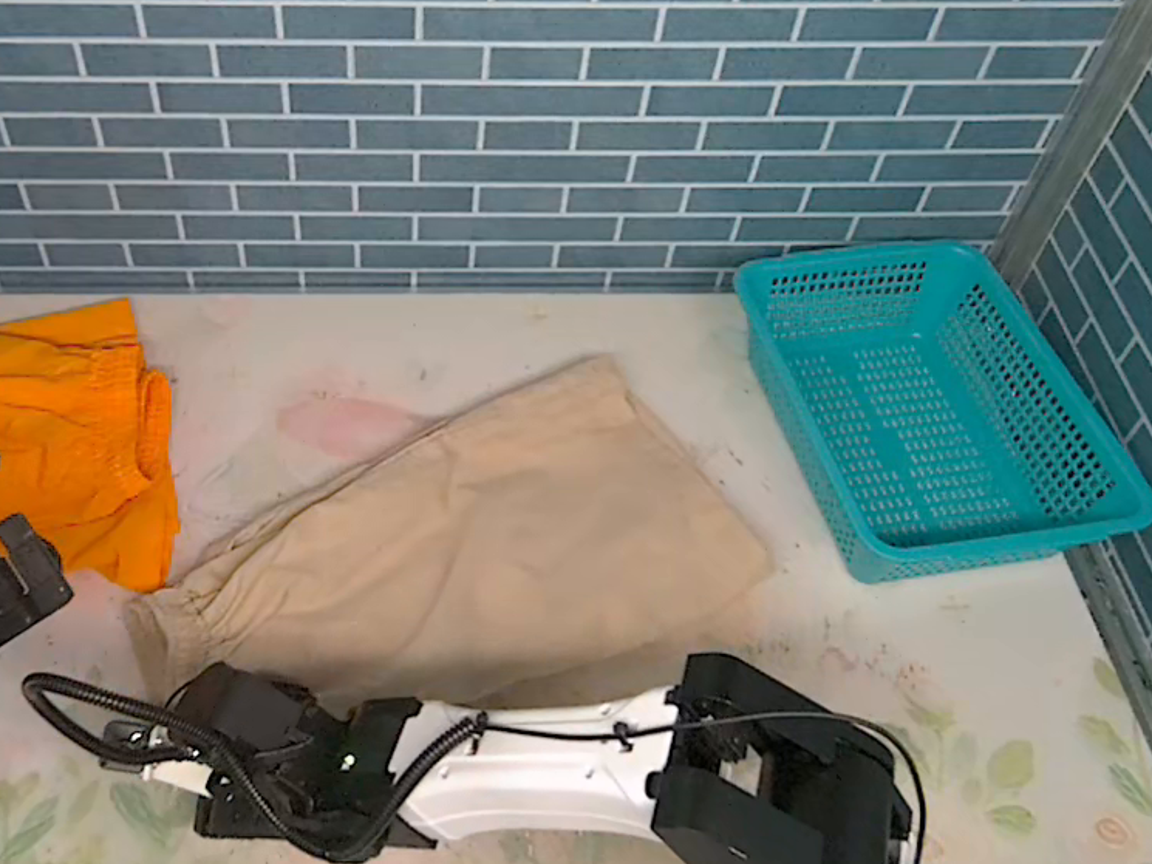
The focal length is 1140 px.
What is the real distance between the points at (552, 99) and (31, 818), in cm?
77.6
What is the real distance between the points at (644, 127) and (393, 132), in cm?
24.6
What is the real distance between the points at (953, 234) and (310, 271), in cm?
69.7
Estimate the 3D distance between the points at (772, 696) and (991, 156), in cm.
82.4
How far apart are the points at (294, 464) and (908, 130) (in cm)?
69.0
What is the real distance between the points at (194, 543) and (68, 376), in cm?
21.2
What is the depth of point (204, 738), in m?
0.666
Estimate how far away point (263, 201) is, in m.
1.197
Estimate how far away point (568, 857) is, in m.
0.861
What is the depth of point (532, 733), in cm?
59.2
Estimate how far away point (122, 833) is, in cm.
87.7
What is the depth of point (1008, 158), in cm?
114.2
